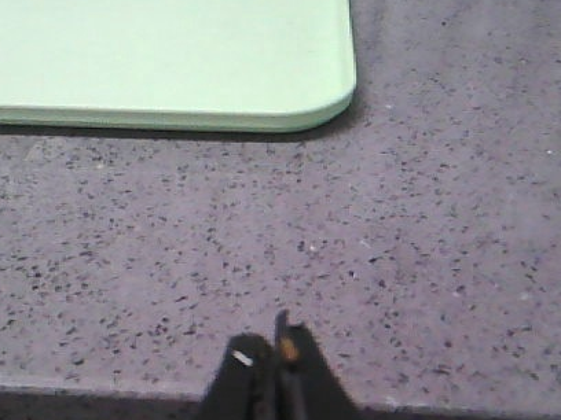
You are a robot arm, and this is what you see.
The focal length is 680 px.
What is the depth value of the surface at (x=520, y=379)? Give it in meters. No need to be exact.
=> 0.18 m.
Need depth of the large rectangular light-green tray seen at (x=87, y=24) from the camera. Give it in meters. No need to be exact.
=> 0.37 m.
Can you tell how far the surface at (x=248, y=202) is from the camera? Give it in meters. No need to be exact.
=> 0.24 m.
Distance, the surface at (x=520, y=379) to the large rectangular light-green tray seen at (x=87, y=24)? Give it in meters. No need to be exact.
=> 0.30 m.
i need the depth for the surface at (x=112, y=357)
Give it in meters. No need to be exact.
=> 0.18 m.
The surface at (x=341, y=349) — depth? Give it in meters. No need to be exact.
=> 0.19 m.
